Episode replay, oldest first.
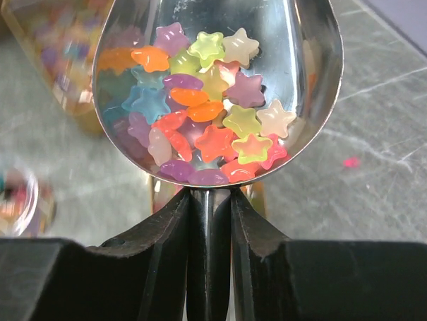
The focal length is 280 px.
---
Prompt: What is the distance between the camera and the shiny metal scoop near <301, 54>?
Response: 0.135 m

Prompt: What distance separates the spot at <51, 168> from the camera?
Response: 0.317 m

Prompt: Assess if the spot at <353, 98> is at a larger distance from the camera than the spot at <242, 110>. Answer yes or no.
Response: Yes

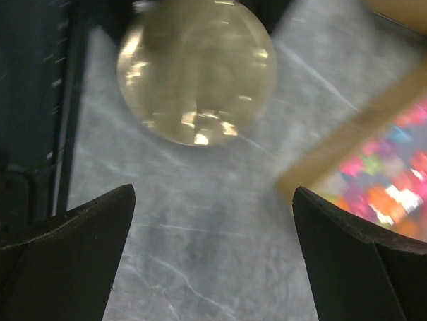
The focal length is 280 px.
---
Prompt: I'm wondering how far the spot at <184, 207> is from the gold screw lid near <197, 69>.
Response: 0.138 m

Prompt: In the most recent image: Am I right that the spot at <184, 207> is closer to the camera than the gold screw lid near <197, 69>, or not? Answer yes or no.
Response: No

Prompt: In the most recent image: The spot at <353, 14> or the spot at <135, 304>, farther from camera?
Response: The spot at <135, 304>

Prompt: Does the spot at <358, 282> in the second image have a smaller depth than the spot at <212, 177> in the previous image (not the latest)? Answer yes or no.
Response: Yes

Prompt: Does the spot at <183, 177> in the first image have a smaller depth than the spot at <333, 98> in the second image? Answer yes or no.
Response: Yes

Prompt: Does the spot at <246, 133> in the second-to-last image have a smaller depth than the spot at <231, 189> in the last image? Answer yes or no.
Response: Yes

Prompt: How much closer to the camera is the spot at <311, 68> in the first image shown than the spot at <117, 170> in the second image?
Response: 0.101 m

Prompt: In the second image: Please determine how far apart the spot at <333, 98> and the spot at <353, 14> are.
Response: 0.066 m

